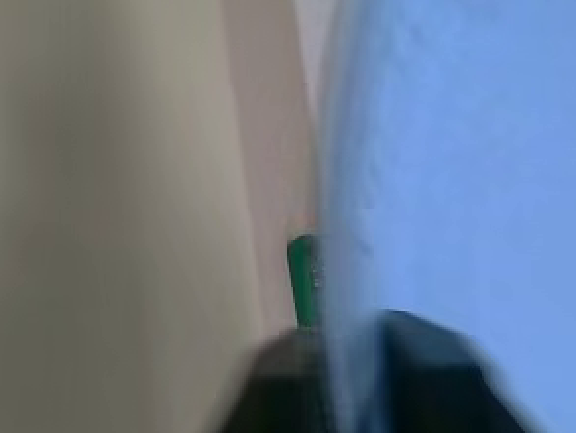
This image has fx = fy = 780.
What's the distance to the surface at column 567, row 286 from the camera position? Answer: 12.0 centimeters
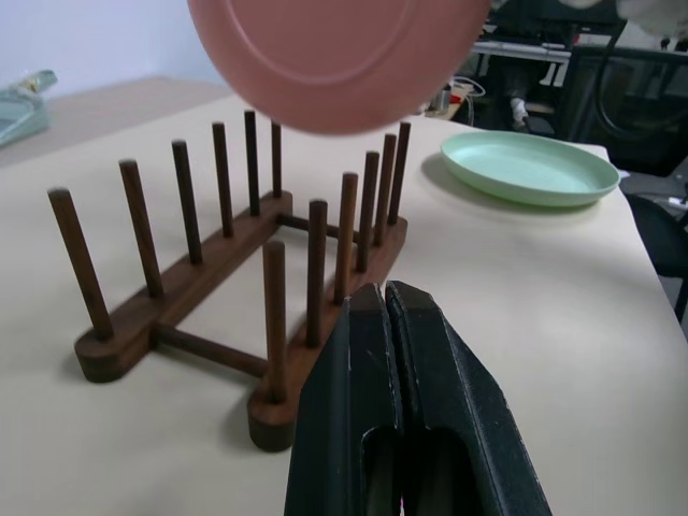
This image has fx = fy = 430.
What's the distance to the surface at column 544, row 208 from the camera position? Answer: 42.4 centimeters
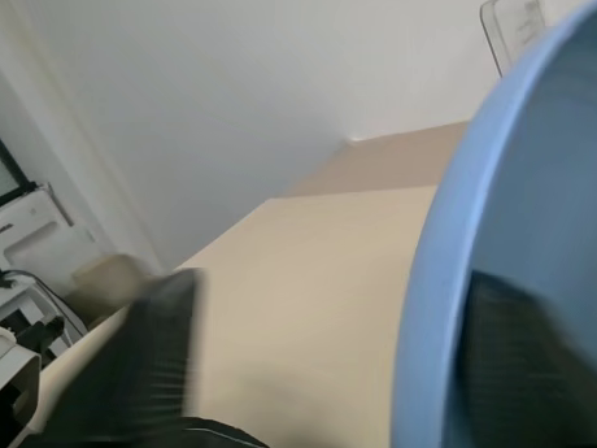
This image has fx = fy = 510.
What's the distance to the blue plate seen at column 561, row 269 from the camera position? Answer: 15.2 centimeters
